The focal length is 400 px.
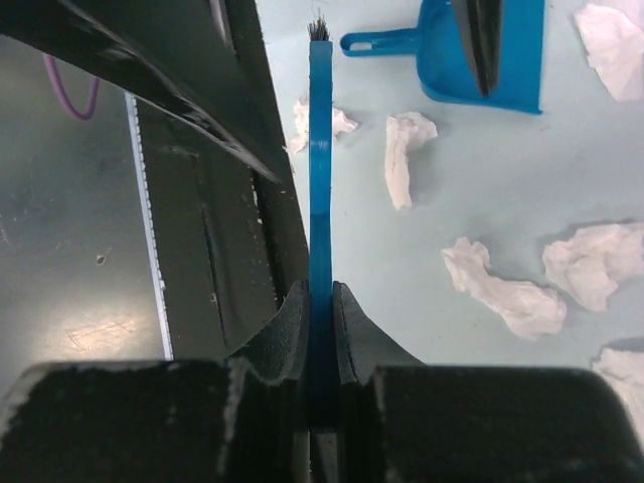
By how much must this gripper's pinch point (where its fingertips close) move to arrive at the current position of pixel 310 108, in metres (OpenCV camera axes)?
(-0.004, -0.063, -0.016)

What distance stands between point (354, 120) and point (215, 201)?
0.164m

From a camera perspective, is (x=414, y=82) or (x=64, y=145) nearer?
(x=414, y=82)

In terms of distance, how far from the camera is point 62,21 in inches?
3.49

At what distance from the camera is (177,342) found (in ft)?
1.304

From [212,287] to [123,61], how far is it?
0.317 m

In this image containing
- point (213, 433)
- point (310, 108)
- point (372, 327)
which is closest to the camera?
point (213, 433)

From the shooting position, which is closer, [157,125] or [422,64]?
[422,64]

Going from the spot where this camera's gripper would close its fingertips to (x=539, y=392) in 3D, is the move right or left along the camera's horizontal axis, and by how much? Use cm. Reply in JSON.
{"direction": "right", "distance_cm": 1.9}

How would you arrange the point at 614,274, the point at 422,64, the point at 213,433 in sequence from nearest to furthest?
the point at 213,433 → the point at 614,274 → the point at 422,64

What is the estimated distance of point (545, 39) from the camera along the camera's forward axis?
14.11 inches

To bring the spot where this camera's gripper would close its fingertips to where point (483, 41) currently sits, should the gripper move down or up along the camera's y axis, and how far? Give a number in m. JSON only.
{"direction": "up", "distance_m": 0.072}

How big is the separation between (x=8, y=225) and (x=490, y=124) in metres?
0.539

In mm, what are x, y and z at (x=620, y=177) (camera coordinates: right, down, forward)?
(251, -57, 333)

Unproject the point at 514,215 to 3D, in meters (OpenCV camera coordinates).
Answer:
(0.167, -0.025, 0.347)

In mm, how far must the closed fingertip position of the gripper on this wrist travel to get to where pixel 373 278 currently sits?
223

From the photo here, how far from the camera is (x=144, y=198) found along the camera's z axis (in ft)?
1.392

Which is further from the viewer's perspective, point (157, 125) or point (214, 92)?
point (157, 125)

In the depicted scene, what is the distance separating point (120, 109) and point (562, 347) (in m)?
0.510

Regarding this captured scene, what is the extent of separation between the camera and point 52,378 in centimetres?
3.4

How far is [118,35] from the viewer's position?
0.090 meters

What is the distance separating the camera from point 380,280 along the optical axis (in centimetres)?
36.6

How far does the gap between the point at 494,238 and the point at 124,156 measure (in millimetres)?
396

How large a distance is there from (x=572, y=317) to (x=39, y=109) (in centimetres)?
61.2

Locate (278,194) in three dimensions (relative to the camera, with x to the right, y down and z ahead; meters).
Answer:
(-0.049, -0.050, 0.398)

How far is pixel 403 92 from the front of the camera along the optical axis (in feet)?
1.248

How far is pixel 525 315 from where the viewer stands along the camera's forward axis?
33.2 centimetres
